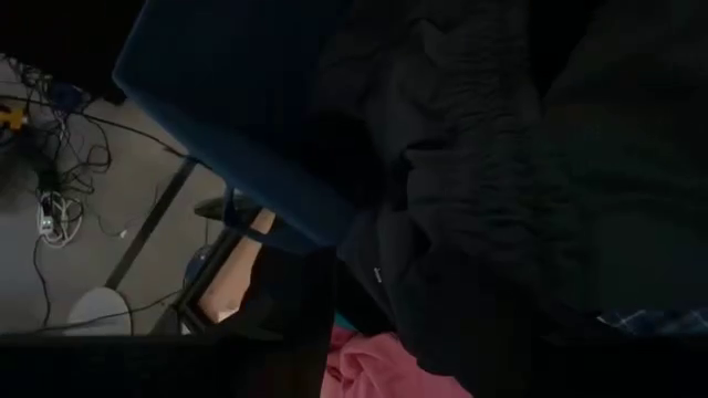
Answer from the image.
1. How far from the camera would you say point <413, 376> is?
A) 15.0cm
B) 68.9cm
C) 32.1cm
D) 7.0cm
C
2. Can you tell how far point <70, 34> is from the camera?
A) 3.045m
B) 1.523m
B
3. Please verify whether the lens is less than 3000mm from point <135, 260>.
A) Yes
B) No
A
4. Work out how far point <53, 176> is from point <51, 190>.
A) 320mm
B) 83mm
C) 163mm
B
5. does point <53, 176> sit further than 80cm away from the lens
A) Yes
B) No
A
